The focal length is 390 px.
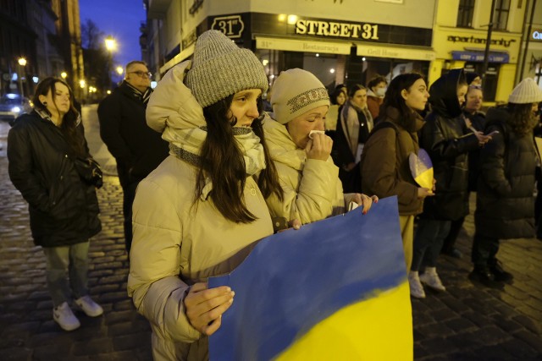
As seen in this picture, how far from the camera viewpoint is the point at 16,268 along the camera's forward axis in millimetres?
4566

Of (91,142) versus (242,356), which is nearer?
(242,356)

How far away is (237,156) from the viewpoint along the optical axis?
144cm

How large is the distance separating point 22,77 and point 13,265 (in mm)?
60782

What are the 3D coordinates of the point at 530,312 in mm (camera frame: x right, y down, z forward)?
(2538, 1292, 3861)

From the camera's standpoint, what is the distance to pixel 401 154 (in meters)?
3.41

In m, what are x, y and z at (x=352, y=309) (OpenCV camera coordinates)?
(0.30, 0.47, 1.43)

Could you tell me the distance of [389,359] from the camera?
4.89ft

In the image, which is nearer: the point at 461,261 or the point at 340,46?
the point at 461,261

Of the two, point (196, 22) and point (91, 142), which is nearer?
point (91, 142)

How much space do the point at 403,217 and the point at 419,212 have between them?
15cm

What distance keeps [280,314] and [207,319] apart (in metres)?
0.26

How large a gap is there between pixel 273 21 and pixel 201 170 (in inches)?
666

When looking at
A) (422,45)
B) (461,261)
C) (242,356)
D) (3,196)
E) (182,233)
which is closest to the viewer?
(242,356)

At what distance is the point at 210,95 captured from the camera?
56.0 inches

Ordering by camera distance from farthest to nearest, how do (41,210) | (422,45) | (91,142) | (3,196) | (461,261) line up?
(422,45)
(91,142)
(3,196)
(461,261)
(41,210)

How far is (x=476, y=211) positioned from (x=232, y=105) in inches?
155

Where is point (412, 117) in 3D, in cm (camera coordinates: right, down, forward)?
(122, -55, 339)

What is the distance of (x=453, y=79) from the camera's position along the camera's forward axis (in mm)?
3762

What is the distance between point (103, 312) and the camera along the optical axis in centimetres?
368

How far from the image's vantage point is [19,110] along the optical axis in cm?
2773

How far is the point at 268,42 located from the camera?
16.4 meters

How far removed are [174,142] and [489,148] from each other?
3.82 m
